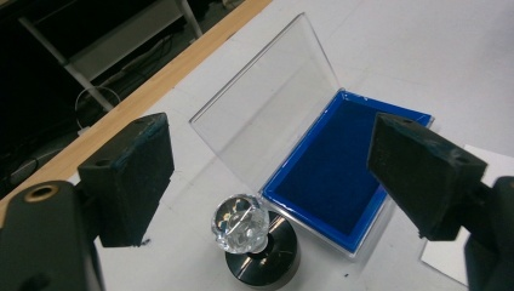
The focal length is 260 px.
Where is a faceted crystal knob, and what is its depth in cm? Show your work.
Location: (240, 224)
Edge pixels: (240, 194), (240, 252)
Size in pixels = 252 − 194 = 58 px
True size ≈ 3.2 cm
Distance from the camera = focal length × true size ÷ size in pixels = 260 × 3.2 ÷ 58 = 14.3 cm
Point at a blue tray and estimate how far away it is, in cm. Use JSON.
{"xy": [321, 186], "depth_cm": 20.6}
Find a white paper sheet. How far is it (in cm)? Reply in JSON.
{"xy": [443, 252], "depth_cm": 16.9}
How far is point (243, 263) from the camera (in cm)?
17.7
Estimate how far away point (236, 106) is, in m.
0.198
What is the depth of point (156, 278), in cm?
21.2
